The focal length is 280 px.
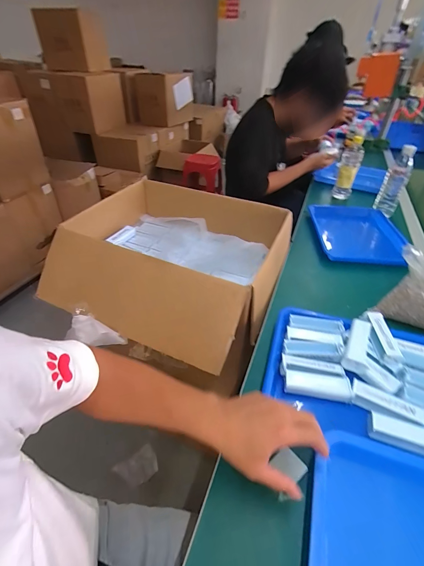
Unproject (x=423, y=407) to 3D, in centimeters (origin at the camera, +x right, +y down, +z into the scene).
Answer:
(32.1, 18.8, 42.6)

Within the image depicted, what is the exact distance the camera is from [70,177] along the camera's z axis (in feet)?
5.94

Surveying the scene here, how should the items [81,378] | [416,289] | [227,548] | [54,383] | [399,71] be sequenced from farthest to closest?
1. [399,71]
2. [416,289]
3. [227,548]
4. [81,378]
5. [54,383]

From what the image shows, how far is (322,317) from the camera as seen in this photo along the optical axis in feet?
1.87

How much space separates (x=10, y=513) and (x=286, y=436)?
257 millimetres

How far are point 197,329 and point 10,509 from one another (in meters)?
0.37

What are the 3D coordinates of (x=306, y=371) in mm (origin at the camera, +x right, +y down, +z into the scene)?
(159, 149, 472)

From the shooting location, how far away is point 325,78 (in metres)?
1.11

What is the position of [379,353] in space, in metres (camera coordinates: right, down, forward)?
(0.290, 0.123, 0.487)

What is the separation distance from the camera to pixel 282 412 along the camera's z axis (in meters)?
0.34

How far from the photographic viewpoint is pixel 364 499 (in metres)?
0.36

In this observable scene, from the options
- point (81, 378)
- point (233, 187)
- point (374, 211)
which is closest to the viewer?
point (81, 378)

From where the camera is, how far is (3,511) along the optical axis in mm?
190

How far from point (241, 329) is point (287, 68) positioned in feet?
3.67

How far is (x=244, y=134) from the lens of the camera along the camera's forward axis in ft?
4.02

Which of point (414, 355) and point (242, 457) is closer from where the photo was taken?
point (242, 457)

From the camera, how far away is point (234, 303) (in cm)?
52.2

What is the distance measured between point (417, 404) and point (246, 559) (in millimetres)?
323

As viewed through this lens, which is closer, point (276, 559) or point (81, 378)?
point (81, 378)

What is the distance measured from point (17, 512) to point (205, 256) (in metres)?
0.62

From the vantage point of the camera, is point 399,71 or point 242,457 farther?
point 399,71

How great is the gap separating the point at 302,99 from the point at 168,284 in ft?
3.59

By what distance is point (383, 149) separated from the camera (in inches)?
68.06
